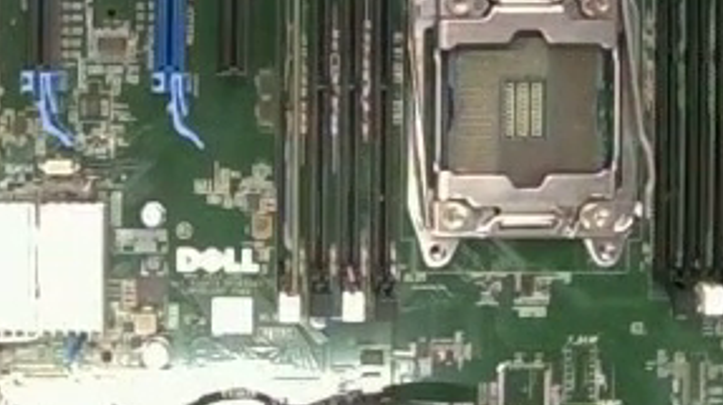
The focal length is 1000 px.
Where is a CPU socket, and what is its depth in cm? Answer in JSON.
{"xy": [527, 137], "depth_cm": 32.5}
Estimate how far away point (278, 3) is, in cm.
32.5
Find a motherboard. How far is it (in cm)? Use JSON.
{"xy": [321, 16], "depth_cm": 32.5}
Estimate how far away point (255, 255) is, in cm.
32.5
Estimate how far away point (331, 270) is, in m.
0.323
